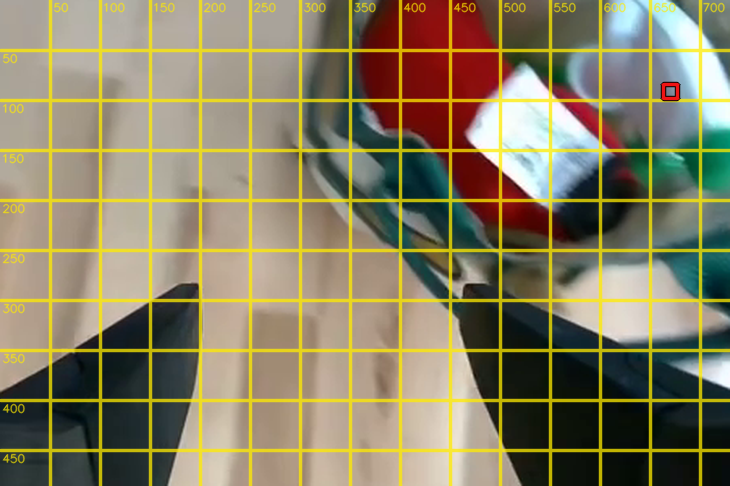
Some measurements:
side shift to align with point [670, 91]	Right: 10.9 cm
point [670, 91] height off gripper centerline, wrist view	Up: 3.4 cm
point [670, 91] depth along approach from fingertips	7.1 cm
